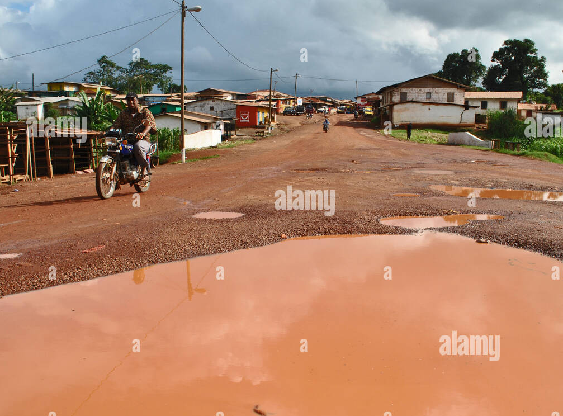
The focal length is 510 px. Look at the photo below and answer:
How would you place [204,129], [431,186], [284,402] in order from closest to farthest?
[284,402] → [431,186] → [204,129]

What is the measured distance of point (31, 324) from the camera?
14.0 feet

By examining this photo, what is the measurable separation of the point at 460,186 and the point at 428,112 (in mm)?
37601

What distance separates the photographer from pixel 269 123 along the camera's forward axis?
156ft

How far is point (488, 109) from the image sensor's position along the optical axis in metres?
53.9

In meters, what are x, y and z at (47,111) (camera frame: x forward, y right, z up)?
(55.19, -24.48, 10.09)

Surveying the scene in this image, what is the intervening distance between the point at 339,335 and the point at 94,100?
92.2ft

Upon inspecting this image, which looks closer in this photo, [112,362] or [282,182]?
[112,362]

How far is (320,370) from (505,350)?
1450mm

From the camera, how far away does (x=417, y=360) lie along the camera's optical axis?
3625 millimetres

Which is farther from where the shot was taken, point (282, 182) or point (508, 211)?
point (282, 182)

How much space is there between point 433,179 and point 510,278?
7933mm

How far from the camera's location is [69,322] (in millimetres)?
4295

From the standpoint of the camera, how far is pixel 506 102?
187 ft

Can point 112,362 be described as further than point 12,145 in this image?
No

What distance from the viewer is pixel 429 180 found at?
12.7m

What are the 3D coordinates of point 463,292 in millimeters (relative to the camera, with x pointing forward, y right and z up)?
(4946, 1803, -832)

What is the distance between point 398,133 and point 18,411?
134ft

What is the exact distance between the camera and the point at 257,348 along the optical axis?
12.7 feet

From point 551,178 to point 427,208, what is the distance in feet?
22.5

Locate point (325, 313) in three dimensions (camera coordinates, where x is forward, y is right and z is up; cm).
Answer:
(446, 39, -93)

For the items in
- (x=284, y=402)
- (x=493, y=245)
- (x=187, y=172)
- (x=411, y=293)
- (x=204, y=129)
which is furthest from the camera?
(x=204, y=129)

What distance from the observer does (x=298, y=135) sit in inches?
1556
